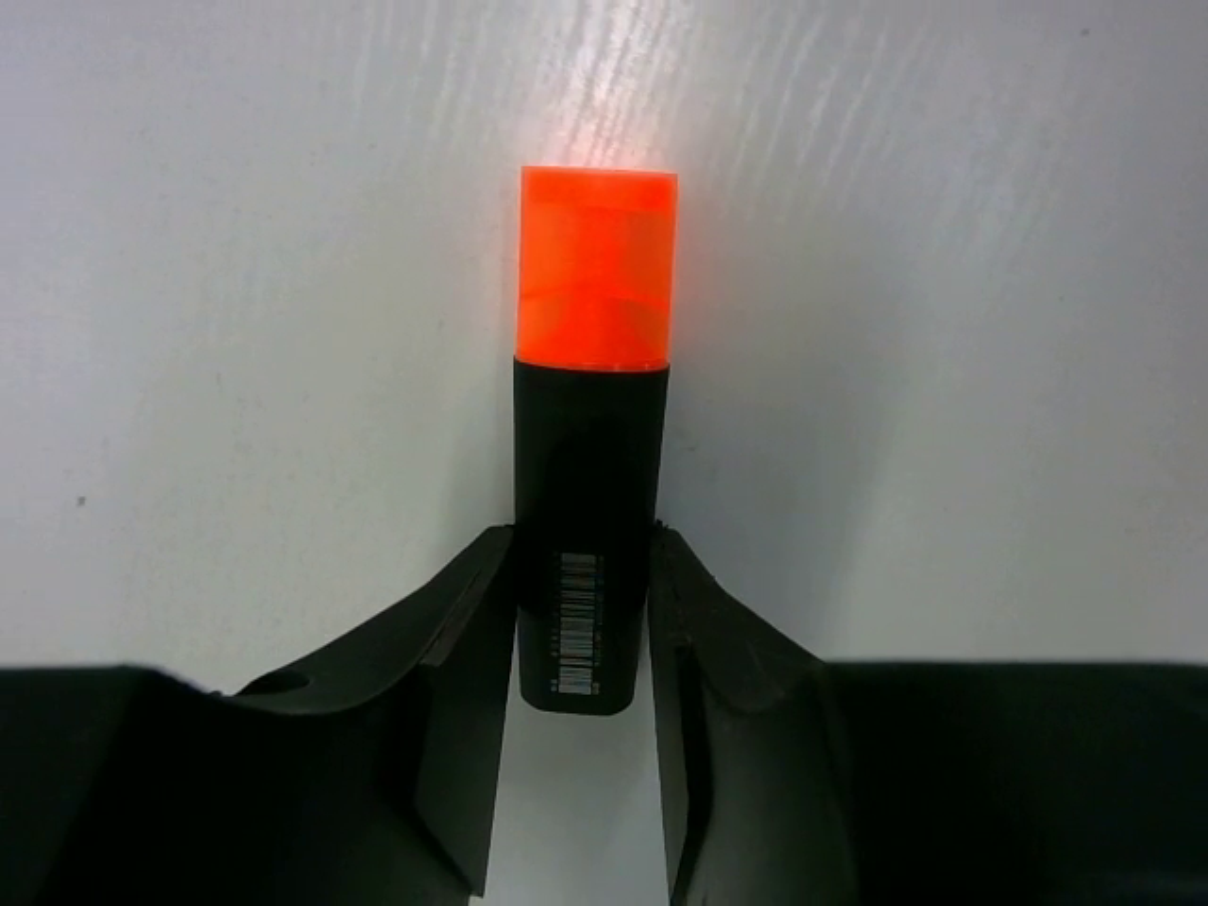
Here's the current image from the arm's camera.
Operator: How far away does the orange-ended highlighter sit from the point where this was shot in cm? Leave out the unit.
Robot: 11
